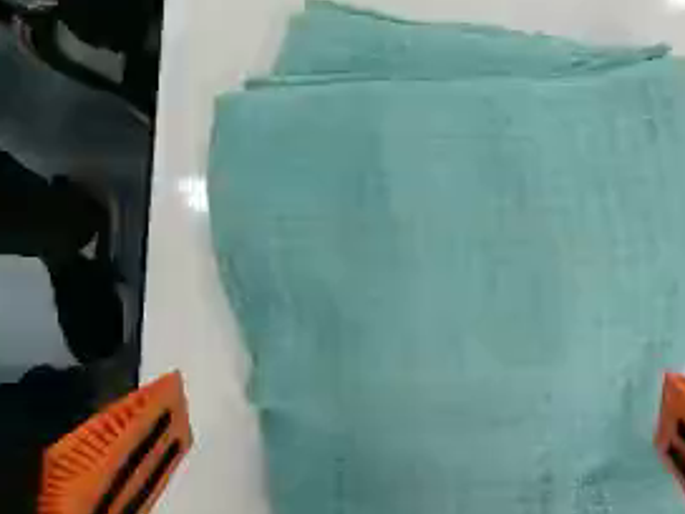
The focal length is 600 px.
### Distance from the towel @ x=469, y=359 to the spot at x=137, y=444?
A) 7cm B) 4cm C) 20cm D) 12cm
D)

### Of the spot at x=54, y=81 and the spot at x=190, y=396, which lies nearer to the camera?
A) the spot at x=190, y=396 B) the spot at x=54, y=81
A)

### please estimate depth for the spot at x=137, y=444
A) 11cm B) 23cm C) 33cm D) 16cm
D)

